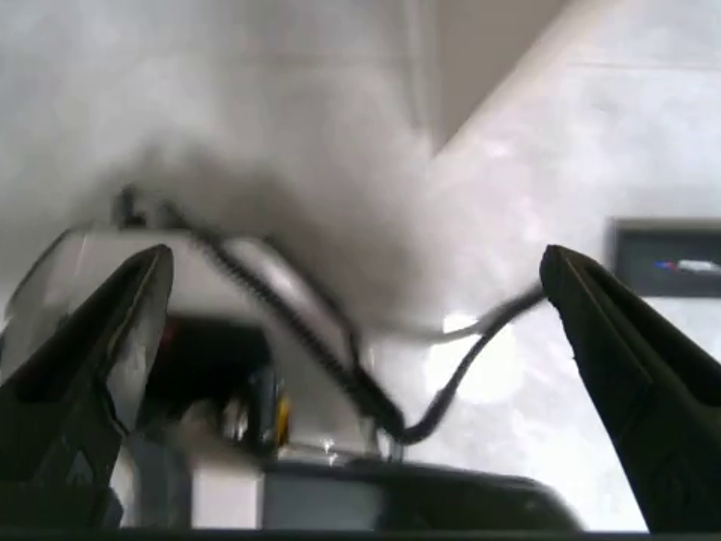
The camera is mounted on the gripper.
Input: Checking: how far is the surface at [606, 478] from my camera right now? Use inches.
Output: Around 31.7 inches
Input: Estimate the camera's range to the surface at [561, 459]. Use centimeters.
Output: Around 80.5 centimeters
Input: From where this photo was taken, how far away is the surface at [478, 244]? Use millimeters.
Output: Around 760 millimeters
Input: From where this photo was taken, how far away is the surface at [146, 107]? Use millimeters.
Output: Around 751 millimeters
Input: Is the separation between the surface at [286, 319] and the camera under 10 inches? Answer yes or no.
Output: No
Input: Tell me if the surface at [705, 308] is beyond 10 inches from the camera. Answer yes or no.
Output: Yes
